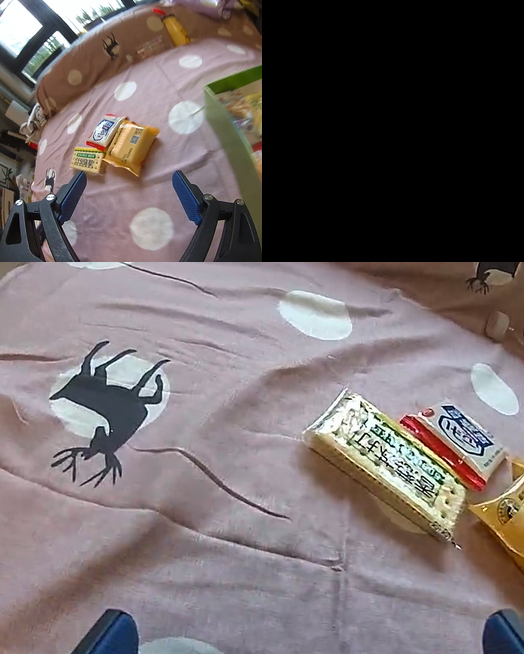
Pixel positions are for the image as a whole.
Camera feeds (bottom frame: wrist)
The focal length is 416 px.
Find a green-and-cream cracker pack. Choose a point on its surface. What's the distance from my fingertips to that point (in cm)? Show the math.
Where the fingertips would meet: pixel (314, 604), depth ≈ 13.1 cm
Green-and-cream cracker pack: pixel (389, 464), depth ≈ 24.8 cm
Ahead = object depth - fingertip depth = 24.8 - 13.1 = 11.7 cm
Right of the fingertips ≈ 4.5 cm
Down from the fingertips ≈ -5.4 cm
Total distance = √(ahead² + right² + down²) = √(11.7² + 4.5² + (-5.4)²) = 13.6 cm
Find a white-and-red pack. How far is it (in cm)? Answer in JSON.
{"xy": [460, 441], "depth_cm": 28.1}
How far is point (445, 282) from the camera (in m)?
0.495
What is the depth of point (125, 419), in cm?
21.1
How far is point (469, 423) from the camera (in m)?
0.313
